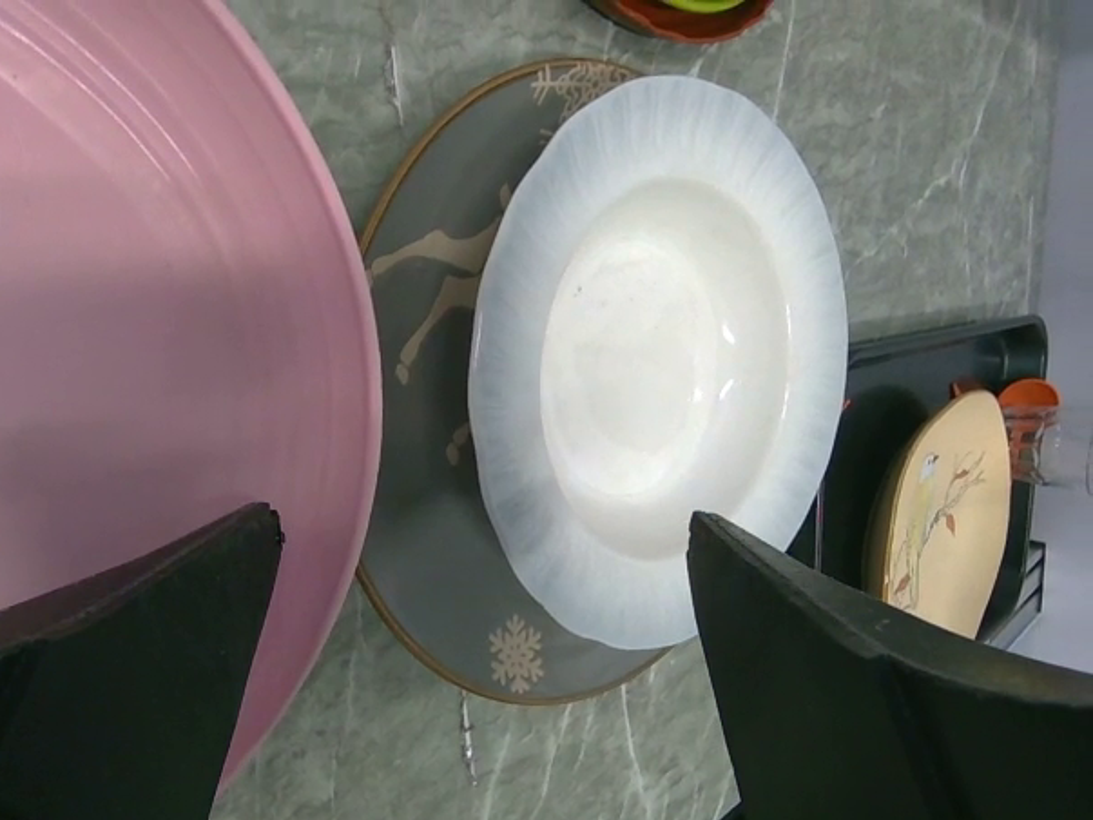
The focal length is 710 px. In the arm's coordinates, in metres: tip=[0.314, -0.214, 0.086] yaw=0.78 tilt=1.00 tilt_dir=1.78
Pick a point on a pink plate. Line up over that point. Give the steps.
Pink plate: at (156, 361)
Going straight down, the gripper lands at: (328, 480)
Gap right in the image ≈ -0.050 m
Gap up in the image ≈ 0.033 m
Image right, in the arm's axes = (cos(yaw), sin(yaw)) = (cos(0.78), sin(0.78)) = (0.711, 0.703)
Image up, in the arm's axes = (-sin(yaw), cos(yaw)) = (-0.703, 0.711)
Move = gap right × image right + gap up × image up = -0.050 × (0.711, 0.703) + 0.033 × (-0.703, 0.711) = (-0.059, -0.012) m
Target = tip + move = (0.314, -0.214) + (-0.059, -0.012) = (0.255, -0.226) m
Length of the move = √((-0.059)² + (-0.012)²) = 0.060 m
Already lined up (within 0.02 m)? 0.060 ≥ 0.02, so no
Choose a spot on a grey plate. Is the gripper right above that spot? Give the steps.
Grey plate: at (437, 579)
Going straight down, the gripper lands at: (328, 480)
Gap right in the image ≈ 0.029 m
Gap up in the image ≈ -0.032 m
Image right, in the arm's axes = (cos(yaw), sin(yaw)) = (cos(0.78), sin(0.78)) = (0.711, 0.703)
Image up, in the arm's axes = (-sin(yaw), cos(yaw)) = (-0.703, 0.711)
Move = gap right × image right + gap up × image up = 0.029 × (0.711, 0.703) + (-0.032) × (-0.703, 0.711) = (0.043, -0.002) m
Target = tip + move = (0.314, -0.214) + (0.043, -0.002) = (0.357, -0.216) m
Length of the move = √(0.043² + (-0.002)²) = 0.043 m
Lined up (within 0.02 m)? 0.043 ≥ 0.02, so no
